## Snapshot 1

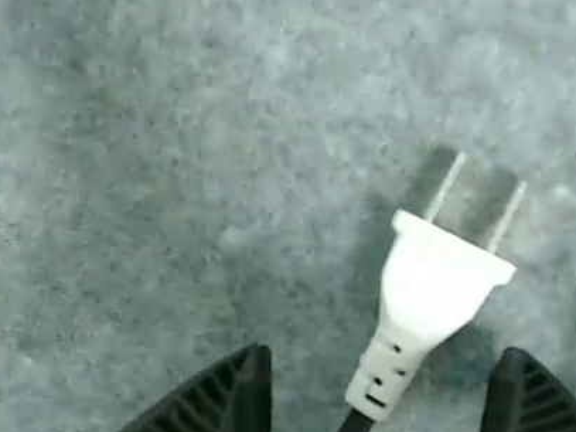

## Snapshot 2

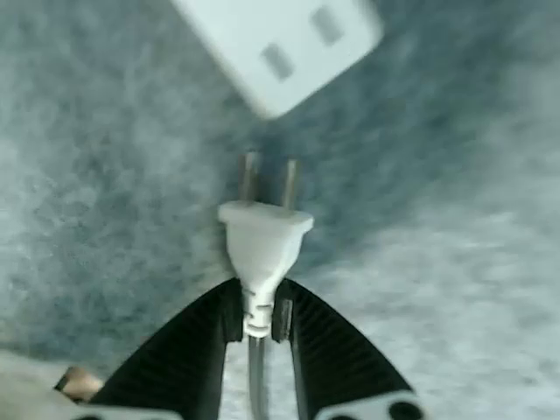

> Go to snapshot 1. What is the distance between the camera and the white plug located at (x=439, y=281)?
approx. 11.7 centimeters
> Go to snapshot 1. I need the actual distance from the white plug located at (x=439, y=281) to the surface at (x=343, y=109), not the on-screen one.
approx. 4.2 centimeters
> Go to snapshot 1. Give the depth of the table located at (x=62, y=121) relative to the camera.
approx. 16.2 centimeters
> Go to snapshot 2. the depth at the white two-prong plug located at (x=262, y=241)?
approx. 10.3 centimeters
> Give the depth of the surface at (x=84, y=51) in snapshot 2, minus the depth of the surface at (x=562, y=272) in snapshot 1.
-2.1 centimeters
